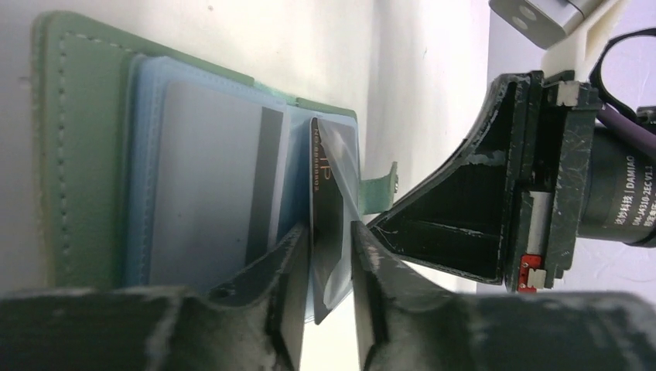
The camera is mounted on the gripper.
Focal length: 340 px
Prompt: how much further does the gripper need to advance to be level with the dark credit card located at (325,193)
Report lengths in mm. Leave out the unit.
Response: 9

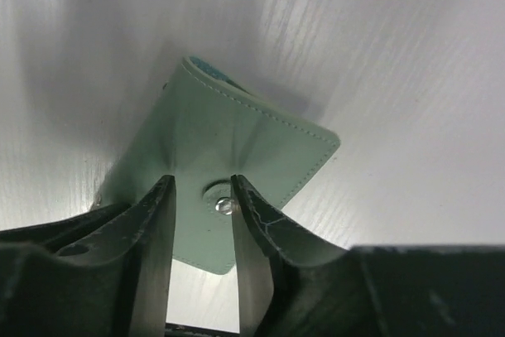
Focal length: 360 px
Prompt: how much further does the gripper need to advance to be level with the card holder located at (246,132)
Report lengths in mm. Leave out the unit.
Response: 13

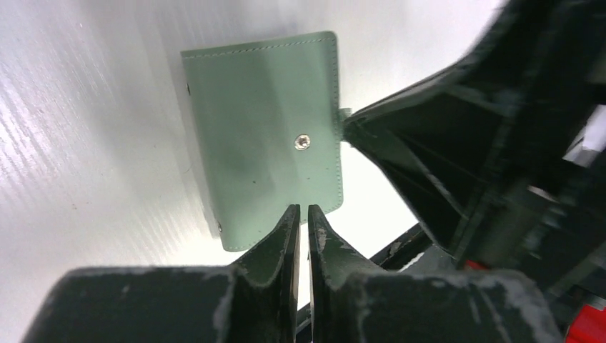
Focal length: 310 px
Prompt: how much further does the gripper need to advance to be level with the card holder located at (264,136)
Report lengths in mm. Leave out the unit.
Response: 31

